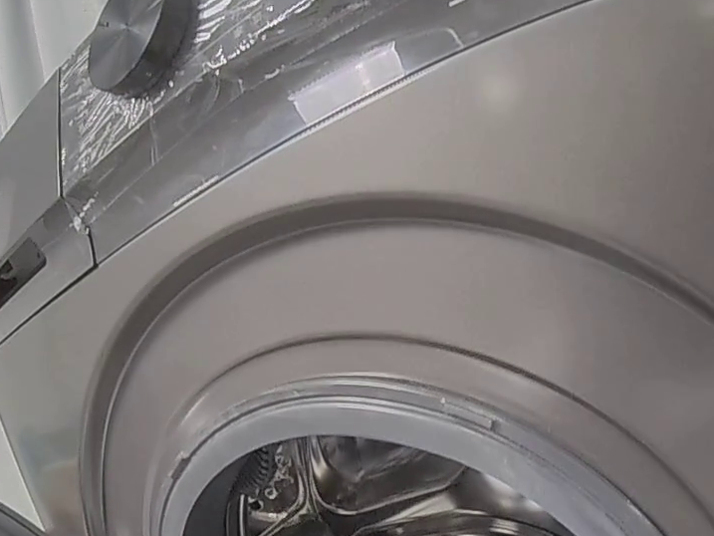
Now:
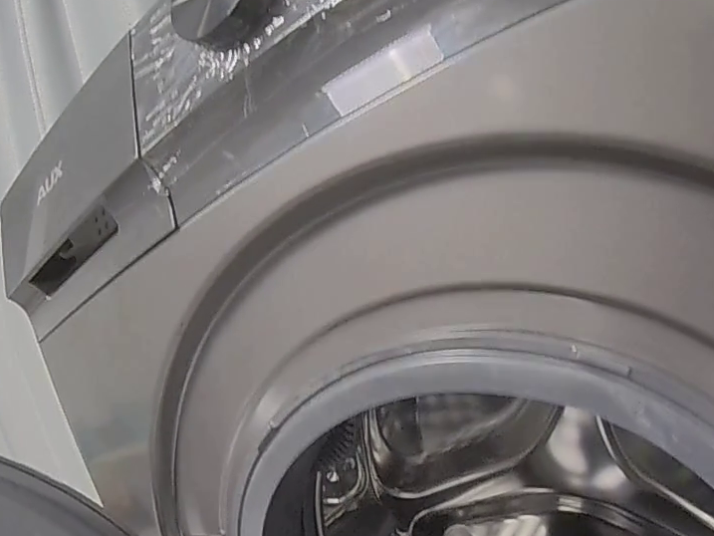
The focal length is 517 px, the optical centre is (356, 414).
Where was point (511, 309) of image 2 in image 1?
[391, 359]
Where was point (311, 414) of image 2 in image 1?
[215, 448]
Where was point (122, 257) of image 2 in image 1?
[50, 288]
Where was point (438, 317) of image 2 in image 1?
[326, 363]
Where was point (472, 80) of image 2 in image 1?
[351, 140]
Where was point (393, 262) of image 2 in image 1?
[286, 310]
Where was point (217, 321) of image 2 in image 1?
[135, 354]
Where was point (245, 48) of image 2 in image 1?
[151, 98]
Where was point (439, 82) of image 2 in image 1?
[320, 140]
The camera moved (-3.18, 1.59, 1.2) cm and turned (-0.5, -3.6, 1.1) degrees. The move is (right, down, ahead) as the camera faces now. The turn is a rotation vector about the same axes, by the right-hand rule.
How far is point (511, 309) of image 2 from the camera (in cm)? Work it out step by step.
Same point in image 1: (391, 359)
Lens distortion: small
Corrected for the turn = (391, 359) rotated by (0.5, 3.6, -1.1) degrees = (423, 353)
Shift in x = 423 − 511 = -88 px
Pixels from centre = 423 − 356 = 67 px
Depth = (focal length × move right − pixels from centre × move ahead) / shift = (517 × (-3.18) − 67 × 1.2) / (-88) = (-1644.06 − 80.4) / (-88) = -1724.46 / (-88) = 19.6 cm
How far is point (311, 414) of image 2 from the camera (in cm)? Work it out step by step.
Same point in image 1: (215, 448)
Lens distortion: small
Corrected for the turn = (215, 448) rotated by (0.5, 3.6, -1.1) degrees = (250, 445)
Shift in x = 250 − 311 = -61 px
Pixels from centre = 250 − 356 = -106 px
Depth = (focal length × move right − pixels from centre × move ahead) / shift = (517 × (-3.18) − (-106) × 1.2) / (-61) = (-1644.06 − (-127.2)) / (-61) = -1516.86 / (-61) = 24.9 cm
